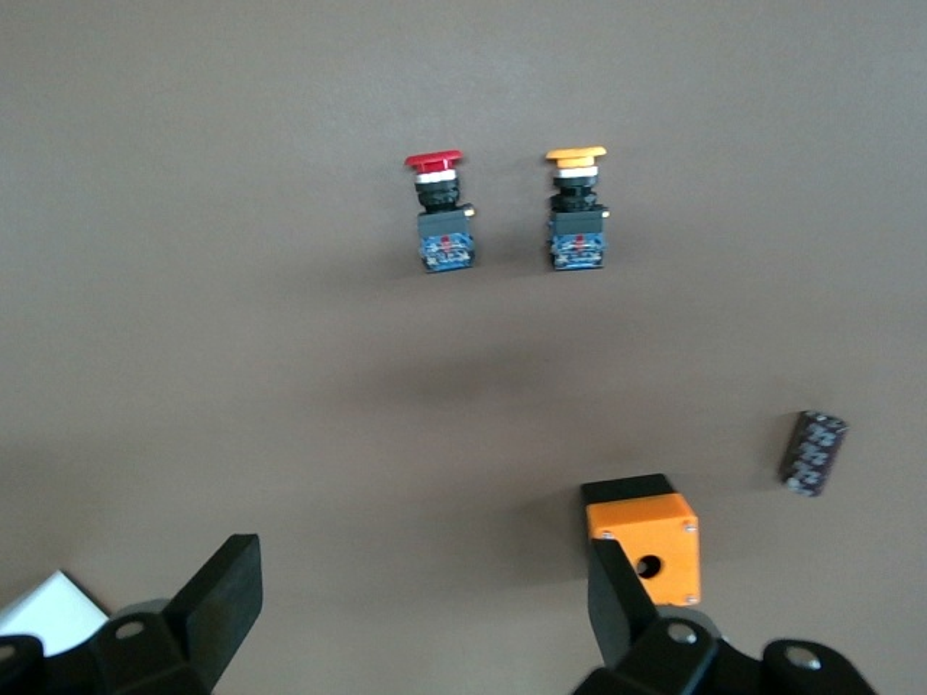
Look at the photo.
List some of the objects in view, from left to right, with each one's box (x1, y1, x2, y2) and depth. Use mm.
1. white block: [0, 572, 107, 656], 460 mm
2. orange block: [587, 492, 701, 605], 405 mm
3. black patterned cylinder: [781, 411, 849, 497], 433 mm

